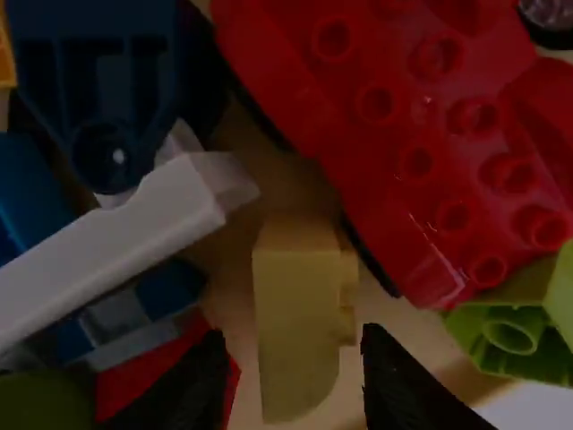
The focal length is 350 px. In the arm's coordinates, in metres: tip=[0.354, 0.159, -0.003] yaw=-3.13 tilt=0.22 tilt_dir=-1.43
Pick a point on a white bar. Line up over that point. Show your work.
White bar: pixel (117, 233)
Spot straight below the gripper: (295, 345)
Gap right in the image ≈ -0.035 m
Gap up in the image ≈ 0.037 m
Image right, in the arm's axes = (cos(yaw), sin(yaw)) = (cos(-3.13), sin(-3.13)) = (-1.000, -0.012)
Image up, in the arm's axes = (-sin(yaw), cos(yaw)) = (0.012, -1.000)
Move = gap right · image right + gap up · image up = -0.035 · (-1.000, -0.012) + 0.037 · (0.012, -1.000) = (0.035, -0.037) m
Target = tip + move = (0.354, 0.159) + (0.035, -0.037) = (0.389, 0.122) m
Distance to move = √(0.035² + (-0.037)²) = 0.051 m
Lined up already (within 0.02 m)? 0.051 ≥ 0.02, so no
